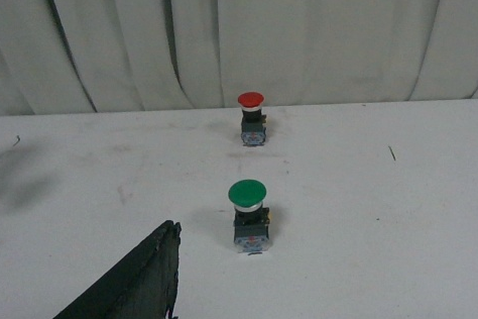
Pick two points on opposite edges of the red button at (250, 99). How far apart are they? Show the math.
True size ≈ 3.7 cm
Edge pixels: (238, 99), (263, 99)
Size in the image = 263 − 238 = 25 px
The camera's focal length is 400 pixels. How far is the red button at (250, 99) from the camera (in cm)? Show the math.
Distance = focal length × true size / size in the image = 400 × 3.7 / 25 = 59.2 cm
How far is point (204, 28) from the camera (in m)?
0.620
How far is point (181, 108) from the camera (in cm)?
71.6
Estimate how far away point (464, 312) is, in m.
0.371
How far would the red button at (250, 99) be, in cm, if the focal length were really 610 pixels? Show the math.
Distance = focal length × true size / size in the image = 610 × 3.7 / 25 = 90.3 cm
